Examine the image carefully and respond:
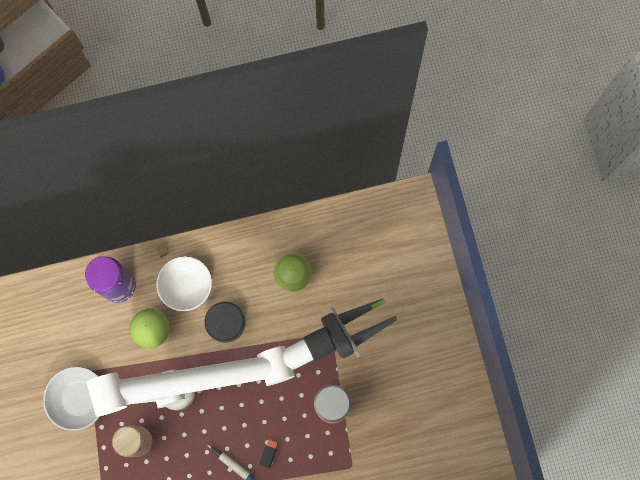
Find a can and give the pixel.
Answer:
[332,404]

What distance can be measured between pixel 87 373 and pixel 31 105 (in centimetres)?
136.2

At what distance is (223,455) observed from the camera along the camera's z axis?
6.567ft

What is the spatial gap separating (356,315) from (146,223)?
1021mm

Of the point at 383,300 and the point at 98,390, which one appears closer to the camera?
the point at 98,390

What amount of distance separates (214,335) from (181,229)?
0.90 meters

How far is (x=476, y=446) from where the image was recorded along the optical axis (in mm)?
2012

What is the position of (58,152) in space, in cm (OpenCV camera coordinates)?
(-55.1, -18.4, 203.6)

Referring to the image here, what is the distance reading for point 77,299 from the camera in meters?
2.09

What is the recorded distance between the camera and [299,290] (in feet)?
6.74

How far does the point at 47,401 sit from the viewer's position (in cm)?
201.9

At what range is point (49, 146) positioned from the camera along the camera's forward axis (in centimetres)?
199.1

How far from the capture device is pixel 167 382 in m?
1.73

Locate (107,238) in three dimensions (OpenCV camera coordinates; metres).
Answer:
(-0.611, -0.004, 2.780)

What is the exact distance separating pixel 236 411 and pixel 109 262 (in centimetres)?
41.1

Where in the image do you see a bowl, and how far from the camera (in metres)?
(70, 399), 2.043 metres

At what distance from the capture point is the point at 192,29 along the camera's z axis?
322.8cm

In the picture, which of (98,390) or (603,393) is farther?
(603,393)

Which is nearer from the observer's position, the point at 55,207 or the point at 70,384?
the point at 70,384
